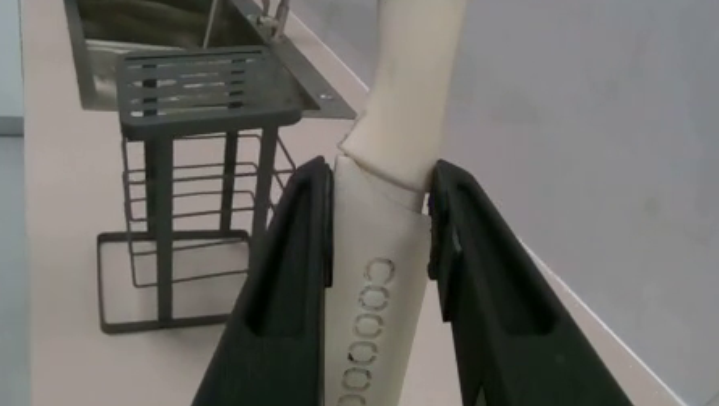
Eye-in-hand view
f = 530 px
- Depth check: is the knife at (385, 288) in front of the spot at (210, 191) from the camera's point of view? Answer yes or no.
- yes
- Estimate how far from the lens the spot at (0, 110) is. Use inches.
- 58.7 in
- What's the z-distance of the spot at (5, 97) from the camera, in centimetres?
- 149.0 cm
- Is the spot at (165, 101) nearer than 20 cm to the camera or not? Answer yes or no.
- no
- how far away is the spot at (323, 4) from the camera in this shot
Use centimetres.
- 107.3 cm
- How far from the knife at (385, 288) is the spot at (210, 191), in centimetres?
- 49.8 cm
